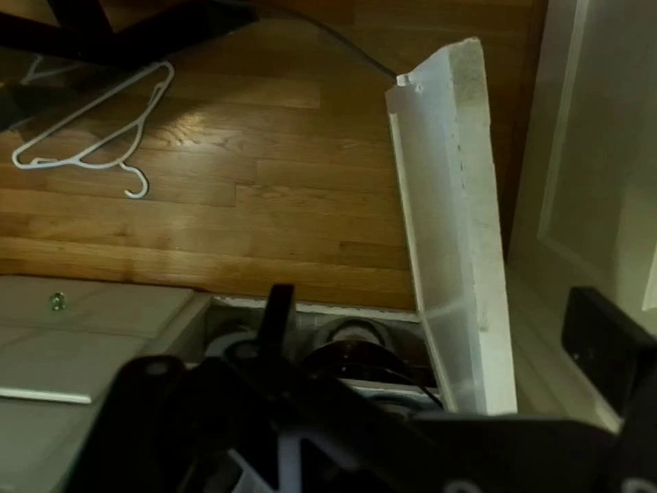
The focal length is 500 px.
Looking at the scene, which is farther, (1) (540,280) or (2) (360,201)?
(2) (360,201)

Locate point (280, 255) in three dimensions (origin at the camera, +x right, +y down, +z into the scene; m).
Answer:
(-0.110, 0.021, 1.159)

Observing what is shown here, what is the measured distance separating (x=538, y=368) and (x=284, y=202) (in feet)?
2.027

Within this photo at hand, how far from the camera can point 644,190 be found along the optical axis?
66.5 centimetres

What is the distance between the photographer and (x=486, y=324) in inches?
13.76

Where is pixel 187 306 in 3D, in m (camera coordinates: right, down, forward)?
(-0.307, 0.130, 1.093)

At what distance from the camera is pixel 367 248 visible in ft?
3.750

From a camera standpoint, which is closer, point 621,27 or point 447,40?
point 621,27

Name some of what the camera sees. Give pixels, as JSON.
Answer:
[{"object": "white hanger", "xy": [90, 154]}]

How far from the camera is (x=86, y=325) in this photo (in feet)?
3.073

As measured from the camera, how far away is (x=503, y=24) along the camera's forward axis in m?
1.009

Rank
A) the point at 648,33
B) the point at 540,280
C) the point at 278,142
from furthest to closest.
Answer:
the point at 278,142 → the point at 540,280 → the point at 648,33

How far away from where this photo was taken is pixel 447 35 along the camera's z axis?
1020 millimetres

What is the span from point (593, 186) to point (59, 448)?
84.1 centimetres

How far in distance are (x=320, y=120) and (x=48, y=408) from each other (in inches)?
28.52

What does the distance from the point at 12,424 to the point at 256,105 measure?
28.57 inches

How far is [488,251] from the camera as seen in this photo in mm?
335

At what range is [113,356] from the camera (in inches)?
32.43
